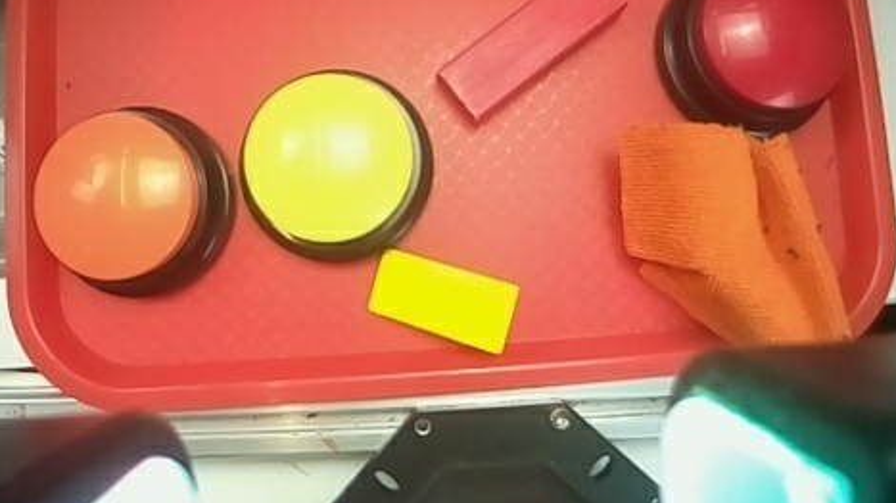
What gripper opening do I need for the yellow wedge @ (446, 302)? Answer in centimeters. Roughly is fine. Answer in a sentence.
The width of the yellow wedge @ (446, 302) is 3cm.
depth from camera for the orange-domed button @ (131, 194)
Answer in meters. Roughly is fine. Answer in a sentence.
The distance from the camera to the orange-domed button @ (131, 194) is 0.27m.
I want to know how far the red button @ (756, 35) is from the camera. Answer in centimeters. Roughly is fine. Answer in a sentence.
The red button @ (756, 35) is at a depth of 27cm.
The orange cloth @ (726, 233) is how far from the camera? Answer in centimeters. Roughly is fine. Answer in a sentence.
From where the picture was taken, the orange cloth @ (726, 233) is about 25cm away.
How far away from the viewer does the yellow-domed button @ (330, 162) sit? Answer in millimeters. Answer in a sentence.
From the lens, the yellow-domed button @ (330, 162) is about 280mm away.
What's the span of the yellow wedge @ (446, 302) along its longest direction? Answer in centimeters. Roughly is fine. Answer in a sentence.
The estimate for the length of the yellow wedge @ (446, 302) is 7cm.
